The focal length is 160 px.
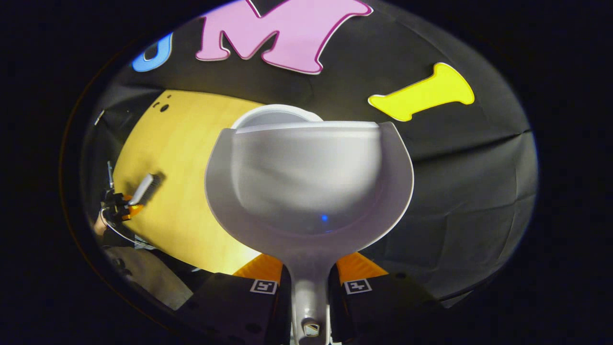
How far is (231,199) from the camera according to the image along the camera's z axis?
5.76 inches

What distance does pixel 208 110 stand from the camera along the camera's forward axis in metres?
0.485

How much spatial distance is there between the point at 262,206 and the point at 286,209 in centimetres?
2.6

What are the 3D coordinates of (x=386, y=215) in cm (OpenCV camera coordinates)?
(7.2, 4.0, 12.3)

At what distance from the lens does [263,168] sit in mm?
165

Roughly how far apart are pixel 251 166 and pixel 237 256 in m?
0.442

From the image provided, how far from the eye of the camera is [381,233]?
0.107 meters

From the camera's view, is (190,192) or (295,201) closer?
(295,201)

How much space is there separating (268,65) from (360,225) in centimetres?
45.1

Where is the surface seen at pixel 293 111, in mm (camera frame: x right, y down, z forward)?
(-30, -157, 301)

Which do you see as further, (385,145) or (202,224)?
(202,224)

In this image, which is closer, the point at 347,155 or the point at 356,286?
the point at 356,286

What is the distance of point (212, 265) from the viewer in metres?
0.376

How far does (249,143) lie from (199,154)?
43.2cm

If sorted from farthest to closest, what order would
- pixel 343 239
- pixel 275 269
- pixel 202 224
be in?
pixel 202 224 → pixel 343 239 → pixel 275 269

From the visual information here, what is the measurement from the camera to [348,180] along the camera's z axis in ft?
0.518

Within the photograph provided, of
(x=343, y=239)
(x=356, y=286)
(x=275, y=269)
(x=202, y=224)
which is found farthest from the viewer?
(x=202, y=224)

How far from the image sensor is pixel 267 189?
0.161m

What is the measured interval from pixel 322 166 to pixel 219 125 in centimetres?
53.2

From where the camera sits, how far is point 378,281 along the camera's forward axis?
0.061 metres

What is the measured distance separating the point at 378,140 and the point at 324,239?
134 millimetres

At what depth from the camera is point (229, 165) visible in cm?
16.1

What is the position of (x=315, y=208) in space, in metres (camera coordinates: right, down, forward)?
(0.009, 0.037, 0.154)
